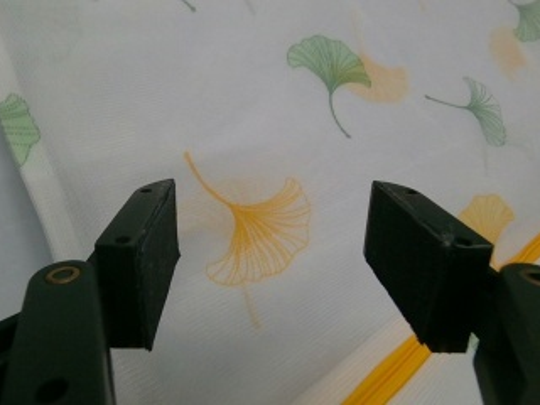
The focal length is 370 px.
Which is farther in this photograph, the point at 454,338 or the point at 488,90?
the point at 488,90

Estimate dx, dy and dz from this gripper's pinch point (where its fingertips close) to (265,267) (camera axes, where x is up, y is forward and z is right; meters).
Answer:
(-0.018, 0.033, -0.001)

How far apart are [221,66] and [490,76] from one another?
0.20m

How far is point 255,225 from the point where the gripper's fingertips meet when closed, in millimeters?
38

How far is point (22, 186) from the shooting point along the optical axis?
0.387 feet

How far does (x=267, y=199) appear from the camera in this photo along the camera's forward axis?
0.16 m

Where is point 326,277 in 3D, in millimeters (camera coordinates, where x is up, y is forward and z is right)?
(-32, 158, 23)

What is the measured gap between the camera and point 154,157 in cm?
14.2

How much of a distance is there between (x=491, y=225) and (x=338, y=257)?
0.348ft

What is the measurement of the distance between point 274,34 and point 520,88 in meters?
0.19

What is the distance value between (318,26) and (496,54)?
5.94 inches

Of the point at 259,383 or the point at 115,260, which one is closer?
the point at 115,260

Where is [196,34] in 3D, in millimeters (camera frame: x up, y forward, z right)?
(78, 168, -34)

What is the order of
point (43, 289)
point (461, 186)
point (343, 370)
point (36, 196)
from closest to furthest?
point (43, 289), point (36, 196), point (343, 370), point (461, 186)

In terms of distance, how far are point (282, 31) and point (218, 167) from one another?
90mm

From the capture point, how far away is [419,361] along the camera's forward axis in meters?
0.16

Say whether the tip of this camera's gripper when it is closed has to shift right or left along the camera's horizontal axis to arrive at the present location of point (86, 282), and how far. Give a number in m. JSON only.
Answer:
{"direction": "left", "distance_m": 0.031}

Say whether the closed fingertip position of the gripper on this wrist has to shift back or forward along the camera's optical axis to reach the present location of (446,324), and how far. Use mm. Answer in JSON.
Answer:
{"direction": "back", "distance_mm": 36}

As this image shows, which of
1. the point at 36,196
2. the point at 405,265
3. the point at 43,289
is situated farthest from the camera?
the point at 36,196

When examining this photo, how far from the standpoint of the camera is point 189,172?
0.480 ft

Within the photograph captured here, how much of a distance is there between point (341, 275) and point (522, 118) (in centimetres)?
19.2

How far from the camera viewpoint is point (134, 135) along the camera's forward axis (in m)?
0.14

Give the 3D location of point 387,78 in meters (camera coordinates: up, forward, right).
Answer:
(0.072, 0.219, 0.067)

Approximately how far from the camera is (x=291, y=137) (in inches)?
6.87

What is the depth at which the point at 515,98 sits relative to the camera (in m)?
0.27

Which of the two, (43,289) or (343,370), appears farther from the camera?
(343,370)

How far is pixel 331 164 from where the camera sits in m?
0.18
